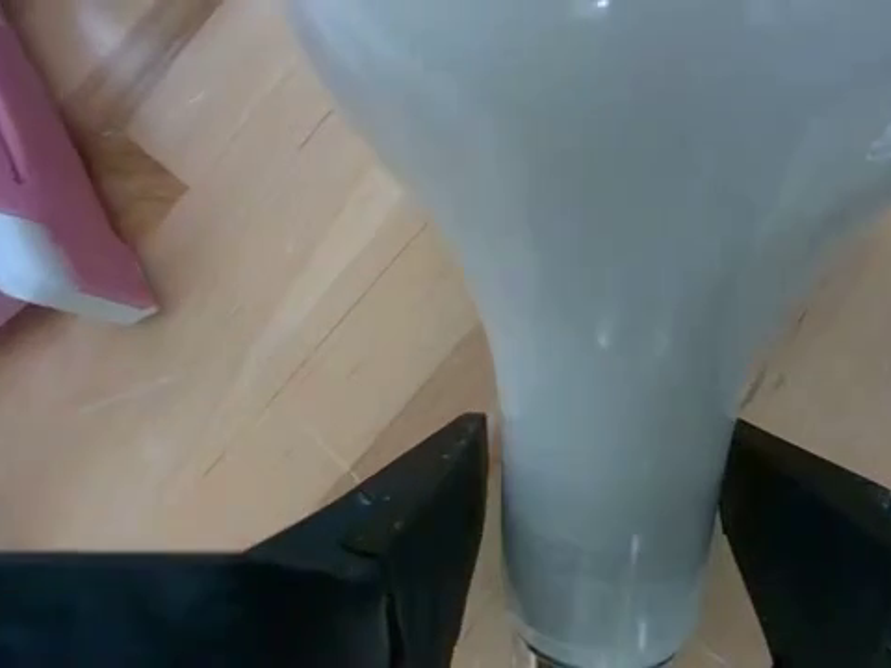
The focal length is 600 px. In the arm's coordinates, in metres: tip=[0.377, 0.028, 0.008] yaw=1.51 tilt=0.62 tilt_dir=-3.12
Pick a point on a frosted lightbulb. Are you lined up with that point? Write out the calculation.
Frosted lightbulb: pixel (645, 260)
Going straight down, the gripper lands at: (584, 441)
Gap right in the image ≈ 0.008 m
Gap up in the image ≈ 0.022 m
Image right, in the arm's axes = (cos(yaw), sin(yaw)) = (cos(1.51), sin(1.51)) = (0.061, 0.998)
Image up, in the arm's axes = (-sin(yaw), cos(yaw)) = (-0.998, 0.061)
Move = gap right × image right + gap up × image up = 0.008 × (0.061, 0.998) + 0.022 × (-0.998, 0.061) = (-0.021, 0.009) m
New position = tip + move = (0.377, 0.028) + (-0.021, 0.009) = (0.356, 0.037) m
Distance to move = √((-0.021)² + 0.009²) = 0.023 m
Lined up (within 0.02 m)? 0.023 ≥ 0.02, so no
